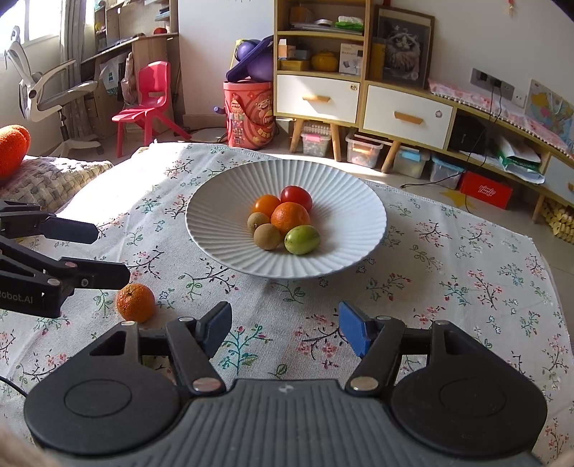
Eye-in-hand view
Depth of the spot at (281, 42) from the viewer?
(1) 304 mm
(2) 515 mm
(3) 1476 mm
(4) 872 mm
4
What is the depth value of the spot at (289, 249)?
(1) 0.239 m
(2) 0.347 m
1
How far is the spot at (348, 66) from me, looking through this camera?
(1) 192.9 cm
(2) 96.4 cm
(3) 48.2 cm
2
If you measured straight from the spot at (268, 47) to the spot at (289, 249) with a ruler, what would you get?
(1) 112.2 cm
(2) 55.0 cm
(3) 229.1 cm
1
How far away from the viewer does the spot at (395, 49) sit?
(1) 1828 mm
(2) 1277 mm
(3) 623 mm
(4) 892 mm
4
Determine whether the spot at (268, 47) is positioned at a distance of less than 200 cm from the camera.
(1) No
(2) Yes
2
